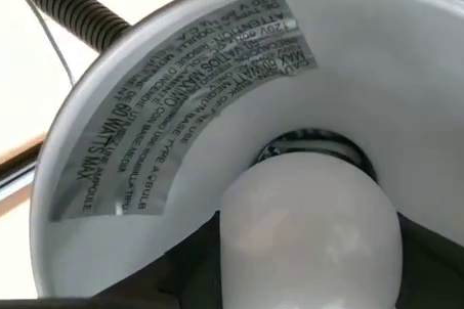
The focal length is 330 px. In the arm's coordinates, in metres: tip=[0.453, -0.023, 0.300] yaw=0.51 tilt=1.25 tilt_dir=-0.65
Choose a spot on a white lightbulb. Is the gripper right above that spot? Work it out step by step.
White lightbulb: at (311, 243)
Where the gripper would land: (84, 37)
Offset right in the image ~ -0.004 m
Offset up in the image ~ 0.024 m, ignoring height (the point only appears below the landing spot because of the viewpoint)
Image right, in the arm's axes = (cos(yaw), sin(yaw)) = (cos(0.51), sin(0.51)) = (0.873, 0.488)
Image up, in the arm's axes = (-sin(yaw), cos(yaw)) = (-0.488, 0.873)
Move = offset right * image right + offset up * image up = -0.004 * (0.873, 0.488) + 0.024 * (-0.488, 0.873) = (-0.015, 0.019) m
Goal = tip + move = (0.453, -0.023) + (-0.015, 0.019) = (0.438, -0.004) m
Distance to move = sqrt((-0.015)**2 + 0.019**2) = 0.024 m
Lined up (within 0.02 m)? 0.024 >= 0.02, so no
